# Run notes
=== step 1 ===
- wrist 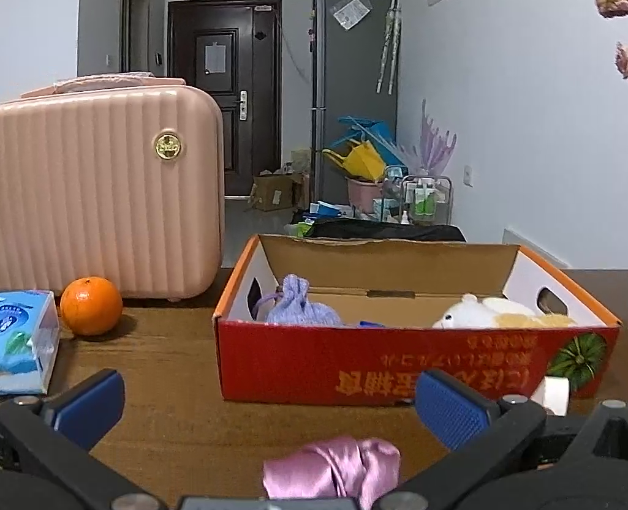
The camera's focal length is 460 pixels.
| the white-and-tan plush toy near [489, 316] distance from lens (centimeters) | 37.1 |
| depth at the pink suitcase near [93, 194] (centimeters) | 43.0 |
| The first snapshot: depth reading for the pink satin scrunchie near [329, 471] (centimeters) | 18.9 |
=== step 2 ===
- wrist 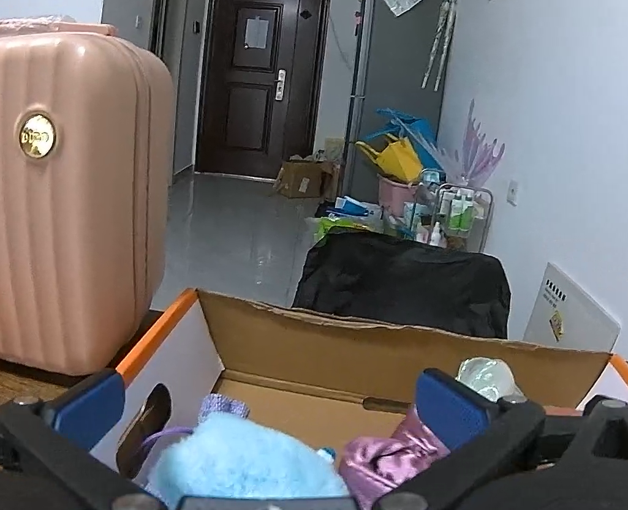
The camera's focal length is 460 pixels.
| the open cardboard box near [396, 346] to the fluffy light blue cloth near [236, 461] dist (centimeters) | 17.0 |
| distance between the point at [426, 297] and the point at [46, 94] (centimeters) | 95.2 |
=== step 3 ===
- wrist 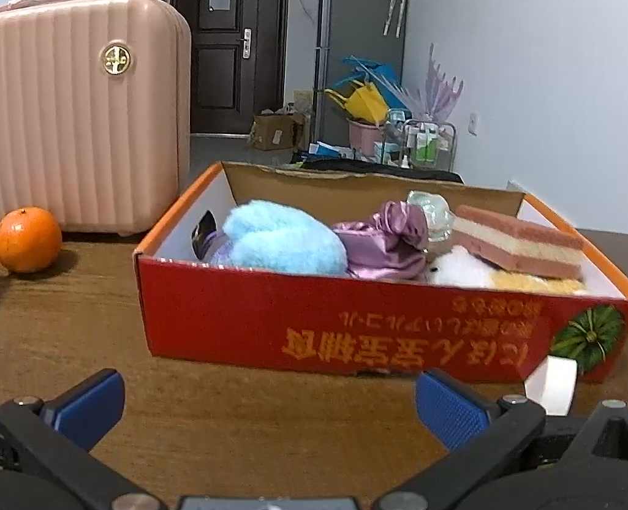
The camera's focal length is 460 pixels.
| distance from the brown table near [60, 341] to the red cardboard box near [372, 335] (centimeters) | 20.5 |
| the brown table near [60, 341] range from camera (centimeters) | 27.1 |
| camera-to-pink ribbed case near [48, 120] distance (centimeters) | 35.3 |
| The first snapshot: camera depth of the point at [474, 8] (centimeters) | 165.1 |
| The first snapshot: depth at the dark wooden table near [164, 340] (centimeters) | 41.3 |
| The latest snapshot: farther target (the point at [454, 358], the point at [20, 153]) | point at [20, 153] |
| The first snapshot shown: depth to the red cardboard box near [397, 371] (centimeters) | 31.9 |
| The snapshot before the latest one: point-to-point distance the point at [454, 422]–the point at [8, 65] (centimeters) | 27.3 |
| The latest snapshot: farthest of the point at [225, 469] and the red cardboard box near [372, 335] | red cardboard box near [372, 335] |
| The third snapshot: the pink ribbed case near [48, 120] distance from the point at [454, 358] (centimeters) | 38.4 |
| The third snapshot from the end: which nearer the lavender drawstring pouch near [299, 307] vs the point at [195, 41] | lavender drawstring pouch near [299, 307] |
